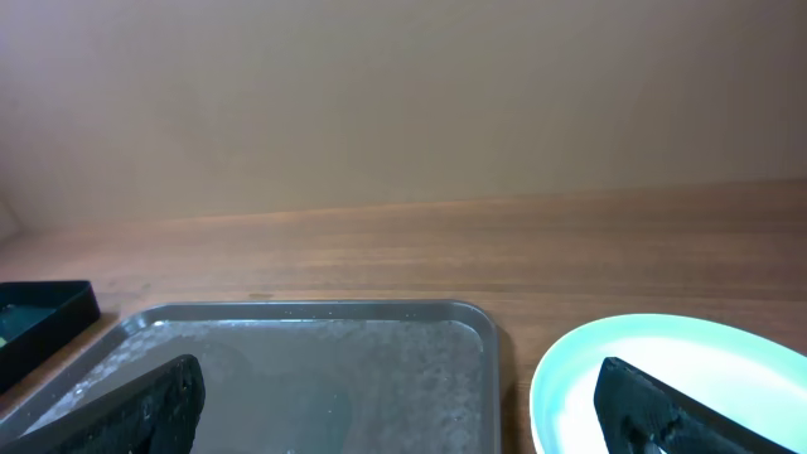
The plate at pixel (629, 348) left of the gripper? (Y/N)
N
How far must the end effector move forward until its tips are level with the plate at pixel (629, 348)? No need to be exact.
16 centimetres
